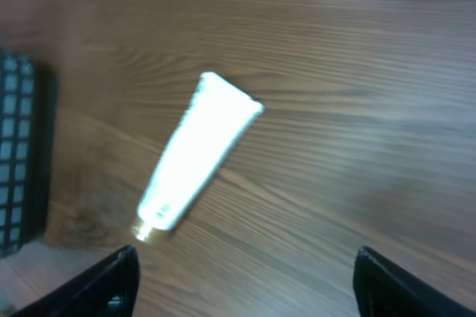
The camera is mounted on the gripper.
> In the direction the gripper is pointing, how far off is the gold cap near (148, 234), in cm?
The axial distance from the jaws to the gold cap near (148, 234) is 22.1 cm.
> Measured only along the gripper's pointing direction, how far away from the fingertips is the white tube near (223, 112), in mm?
To be level with the white tube near (223, 112), the gripper must still advance 227 mm.
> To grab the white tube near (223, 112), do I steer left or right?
To line up with the white tube near (223, 112), the gripper must shift left.
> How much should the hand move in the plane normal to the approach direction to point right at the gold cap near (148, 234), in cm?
Aligning the claw with the gold cap near (148, 234) in the tool frame takes 12.6 cm left and 17.3 cm down.
